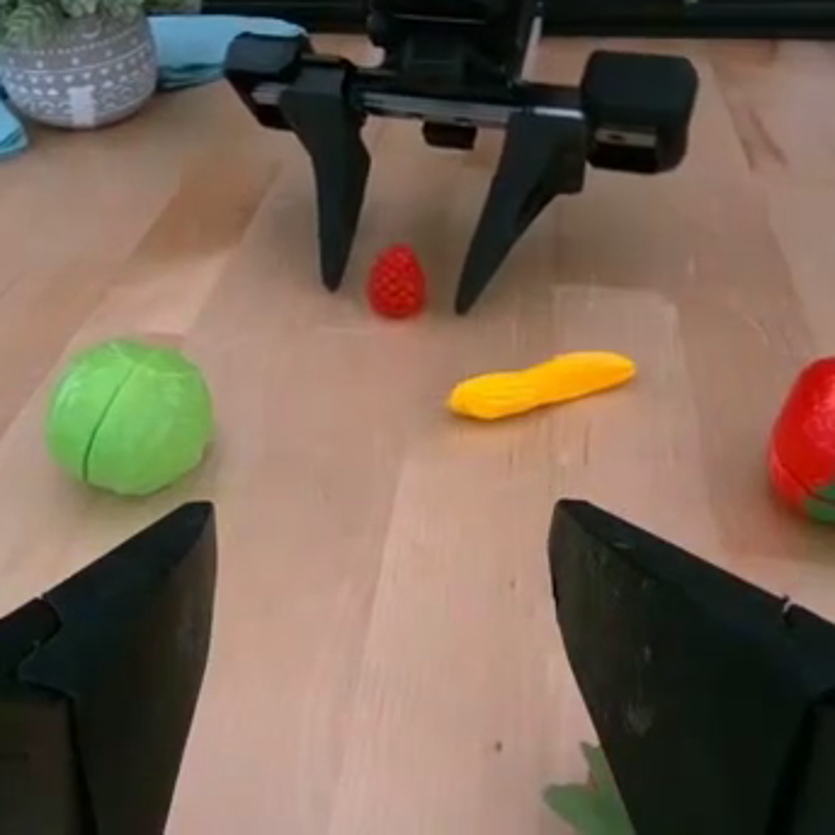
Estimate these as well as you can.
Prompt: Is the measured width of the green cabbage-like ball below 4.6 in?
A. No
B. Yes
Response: B. Yes

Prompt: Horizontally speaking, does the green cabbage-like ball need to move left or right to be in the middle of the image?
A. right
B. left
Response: A. right

